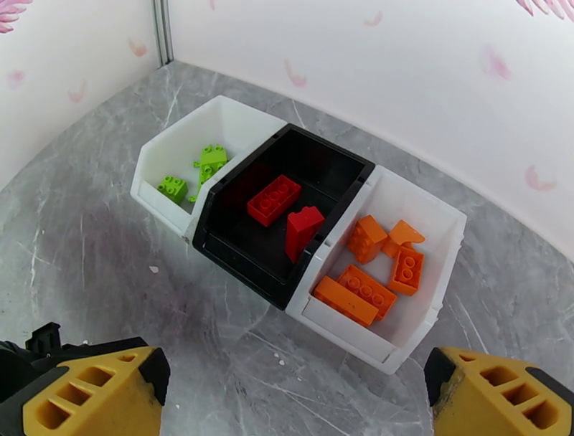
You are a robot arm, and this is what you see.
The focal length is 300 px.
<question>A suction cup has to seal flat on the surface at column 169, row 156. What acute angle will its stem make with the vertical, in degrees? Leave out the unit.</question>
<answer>89</answer>
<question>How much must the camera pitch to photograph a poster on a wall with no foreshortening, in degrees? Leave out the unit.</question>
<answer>54</answer>
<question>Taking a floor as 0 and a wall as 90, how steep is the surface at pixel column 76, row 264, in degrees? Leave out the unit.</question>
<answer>0</answer>
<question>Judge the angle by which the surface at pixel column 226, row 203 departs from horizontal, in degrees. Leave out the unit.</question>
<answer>89</answer>
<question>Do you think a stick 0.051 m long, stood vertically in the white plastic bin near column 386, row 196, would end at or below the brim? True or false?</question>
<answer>true</answer>
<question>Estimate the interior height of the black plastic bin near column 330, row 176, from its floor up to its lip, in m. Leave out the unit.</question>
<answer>0.076</answer>
